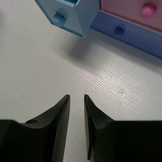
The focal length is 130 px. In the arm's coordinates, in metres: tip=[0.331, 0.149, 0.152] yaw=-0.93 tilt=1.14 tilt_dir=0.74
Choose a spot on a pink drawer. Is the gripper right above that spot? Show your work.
Pink drawer: at (143, 15)
Where the gripper would land: (92, 106)
Error right in the image: about 0.084 m
Error up in the image: about 0.109 m
Image right, in the arm's axes = (cos(yaw), sin(yaw)) = (cos(-0.93), sin(-0.93)) = (0.598, -0.802)
Image up, in the arm's axes = (-sin(yaw), cos(yaw)) = (0.802, 0.598)
Move = error right * image right + error up * image up = 0.084 * (0.598, -0.802) + 0.109 * (0.802, 0.598) = (0.138, -0.002) m
Goal = tip + move = (0.331, 0.149) + (0.138, -0.002) = (0.469, 0.147) m
Distance to move = sqrt(0.138^2 + (-0.002)^2) = 0.138 m
Lined up (within 0.02 m)? 0.138 >= 0.02, so no
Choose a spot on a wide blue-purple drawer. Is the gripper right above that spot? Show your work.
Wide blue-purple drawer: at (136, 36)
Where the gripper would land: (92, 106)
Error right in the image: about 0.092 m
Error up in the image: about 0.126 m
Image right, in the arm's axes = (cos(yaw), sin(yaw)) = (cos(-0.93), sin(-0.93)) = (0.598, -0.802)
Image up, in the arm's axes = (-sin(yaw), cos(yaw)) = (0.802, 0.598)
Move = error right * image right + error up * image up = 0.092 * (0.598, -0.802) + 0.126 * (0.802, 0.598) = (0.156, 0.002) m
Goal = tip + move = (0.331, 0.149) + (0.156, 0.002) = (0.487, 0.151) m
Distance to move = sqrt(0.156^2 + 0.002^2) = 0.156 m
Lined up (within 0.02 m)? 0.156 >= 0.02, so no
